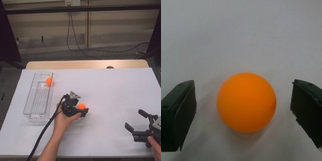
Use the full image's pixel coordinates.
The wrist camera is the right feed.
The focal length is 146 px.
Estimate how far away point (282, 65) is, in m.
0.145
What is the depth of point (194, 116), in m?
0.113
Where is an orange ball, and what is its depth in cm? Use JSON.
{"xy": [247, 102], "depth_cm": 8.5}
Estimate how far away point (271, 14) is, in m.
0.180
